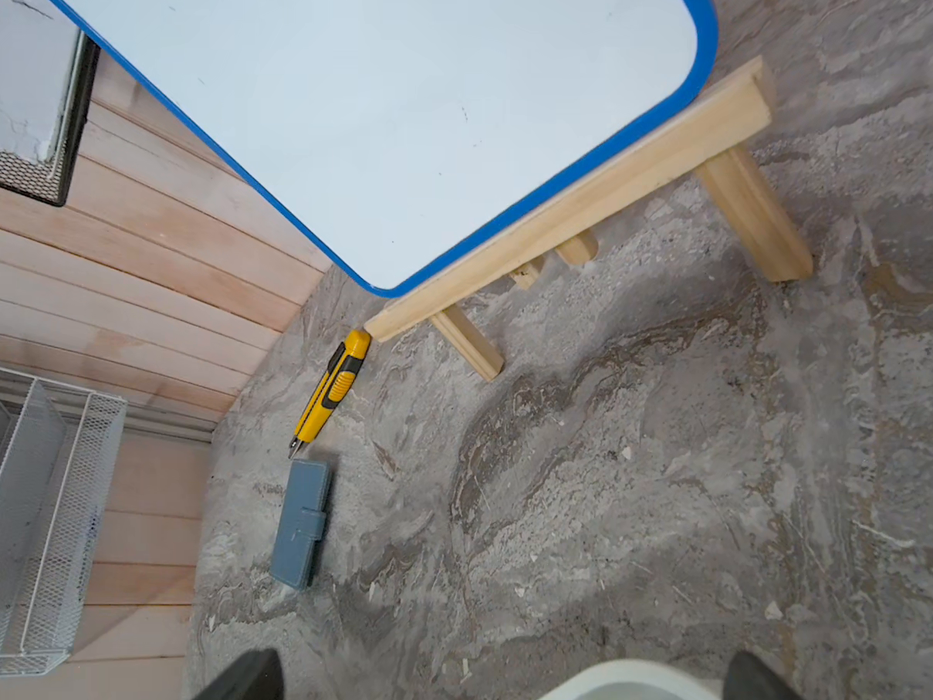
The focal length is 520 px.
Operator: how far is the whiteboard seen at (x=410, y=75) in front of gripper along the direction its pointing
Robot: ~0.164 meters
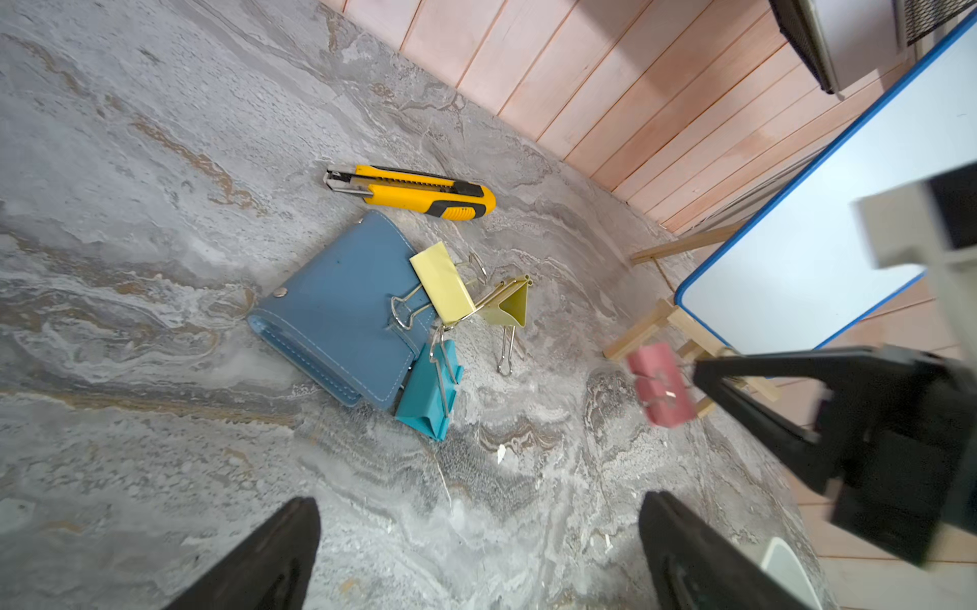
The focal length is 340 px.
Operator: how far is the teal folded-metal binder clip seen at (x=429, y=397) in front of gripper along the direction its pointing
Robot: ~0.090 meters
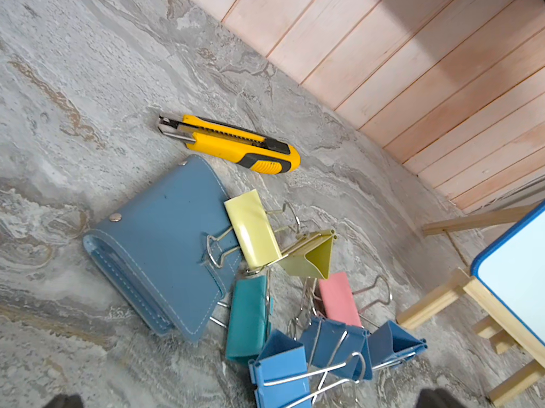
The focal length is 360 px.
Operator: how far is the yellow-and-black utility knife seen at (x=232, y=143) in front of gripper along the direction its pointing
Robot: ~0.221 meters
